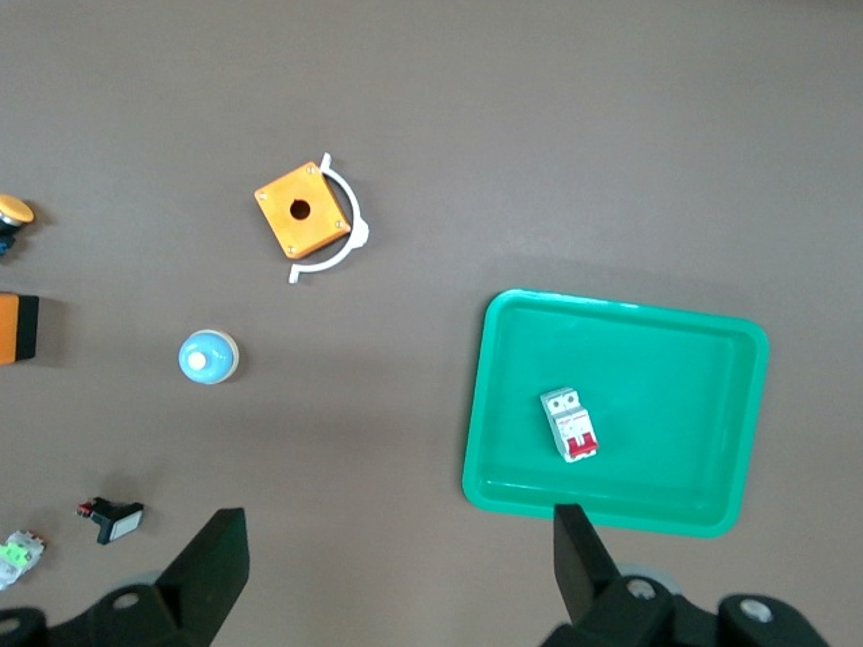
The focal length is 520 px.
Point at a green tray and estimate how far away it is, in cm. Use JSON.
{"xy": [666, 380], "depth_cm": 62.2}
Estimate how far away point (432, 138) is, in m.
0.599
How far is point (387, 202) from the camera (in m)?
0.605
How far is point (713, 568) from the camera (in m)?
0.642
